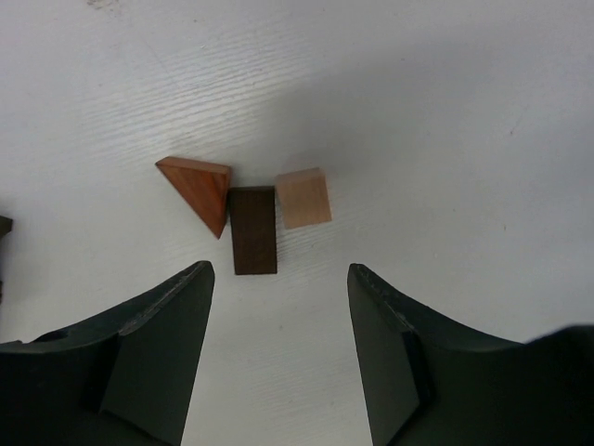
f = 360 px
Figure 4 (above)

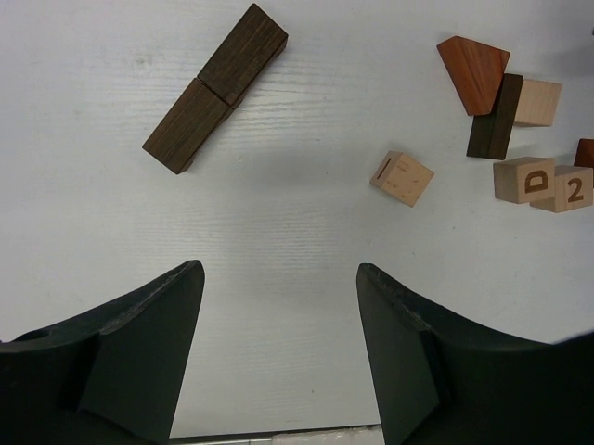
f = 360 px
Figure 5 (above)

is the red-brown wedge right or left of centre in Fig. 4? left
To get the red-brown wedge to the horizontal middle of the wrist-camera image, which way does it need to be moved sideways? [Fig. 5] left
